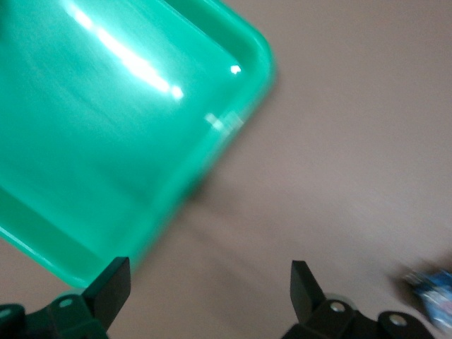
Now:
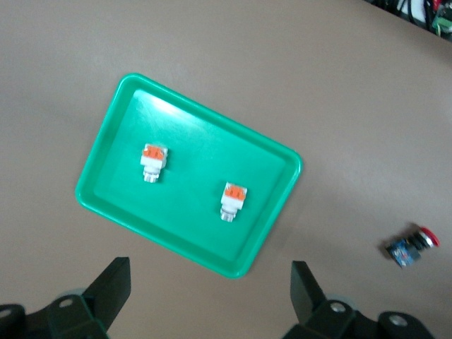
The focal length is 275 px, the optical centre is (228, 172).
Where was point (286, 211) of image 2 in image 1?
[220, 168]
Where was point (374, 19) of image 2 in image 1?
out of view
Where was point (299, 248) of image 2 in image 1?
[233, 251]
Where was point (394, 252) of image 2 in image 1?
[426, 294]
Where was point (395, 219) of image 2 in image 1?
[433, 228]
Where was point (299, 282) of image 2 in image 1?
on the gripper
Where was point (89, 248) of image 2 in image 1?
out of view
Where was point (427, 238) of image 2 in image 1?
out of view
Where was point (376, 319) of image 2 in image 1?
on the gripper
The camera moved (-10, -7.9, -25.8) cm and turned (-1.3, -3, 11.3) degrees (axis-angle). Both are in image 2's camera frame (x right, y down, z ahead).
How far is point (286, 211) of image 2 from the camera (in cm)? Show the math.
Match in image 1: (220, 168)
Lens distortion: small
Without the rotation = (220, 168) rotated by (1.3, 3, -11.3) degrees = (233, 162)
Disparity in x = 233 - 286 = -53 px
Pixels from centre = 233 - 228 = 5 px
Depth = (focal length * move right - pixels from centre * move ahead) / disparity = (275 * (-10) - 5 * (-25.8)) / (-53) = (-2750 - (-129)) / (-53) = -2621 / (-53) = 49.5 cm
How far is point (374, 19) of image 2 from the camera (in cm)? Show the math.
Match in image 1: out of view, so can't triangulate
Depth ~ 44.2 cm
